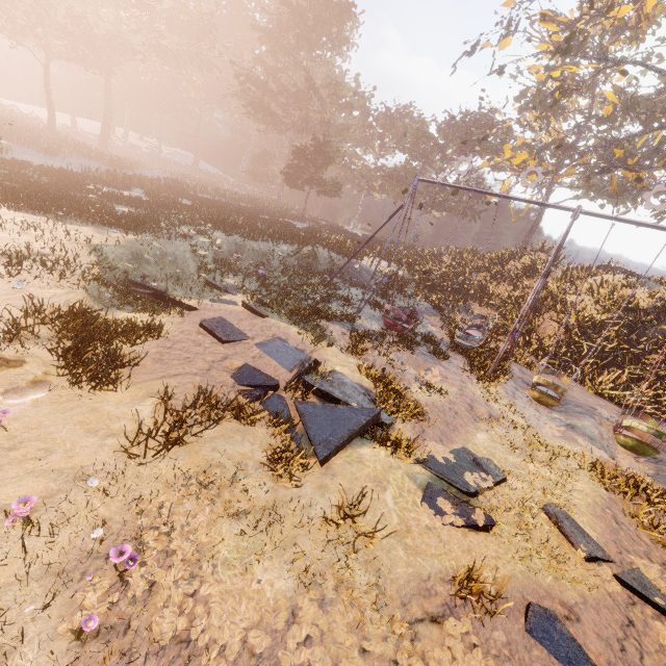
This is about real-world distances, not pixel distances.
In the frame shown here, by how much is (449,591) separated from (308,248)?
20.3 m

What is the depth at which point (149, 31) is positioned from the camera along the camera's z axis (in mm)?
45344

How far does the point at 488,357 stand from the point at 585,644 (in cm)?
1067

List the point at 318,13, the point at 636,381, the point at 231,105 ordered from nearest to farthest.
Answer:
the point at 636,381 → the point at 318,13 → the point at 231,105

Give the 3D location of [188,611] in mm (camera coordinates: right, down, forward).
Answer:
(-1431, 2764, 3307)

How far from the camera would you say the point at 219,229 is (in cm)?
1944

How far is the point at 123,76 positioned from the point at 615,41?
76.6 metres

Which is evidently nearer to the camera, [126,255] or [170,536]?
[170,536]

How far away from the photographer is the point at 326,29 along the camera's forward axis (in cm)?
4003

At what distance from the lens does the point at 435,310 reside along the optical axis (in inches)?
731

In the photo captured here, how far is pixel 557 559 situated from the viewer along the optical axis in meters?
5.42

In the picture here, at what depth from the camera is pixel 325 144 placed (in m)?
36.8

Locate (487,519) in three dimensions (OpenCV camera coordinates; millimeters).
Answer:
(2610, 3155, 5625)

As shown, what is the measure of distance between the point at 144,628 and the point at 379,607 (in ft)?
8.47

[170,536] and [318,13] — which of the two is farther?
[318,13]

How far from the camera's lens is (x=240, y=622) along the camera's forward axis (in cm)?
333

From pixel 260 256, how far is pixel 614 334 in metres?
17.9

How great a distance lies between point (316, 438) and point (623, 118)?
41973 mm

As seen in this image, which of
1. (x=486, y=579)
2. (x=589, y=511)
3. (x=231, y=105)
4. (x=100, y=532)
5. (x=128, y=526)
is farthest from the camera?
(x=231, y=105)

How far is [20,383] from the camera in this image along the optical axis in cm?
554

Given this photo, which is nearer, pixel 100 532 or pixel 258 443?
pixel 100 532

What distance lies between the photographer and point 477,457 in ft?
24.0

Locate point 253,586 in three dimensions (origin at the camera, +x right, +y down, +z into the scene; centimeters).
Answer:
(-87, 277, 364)
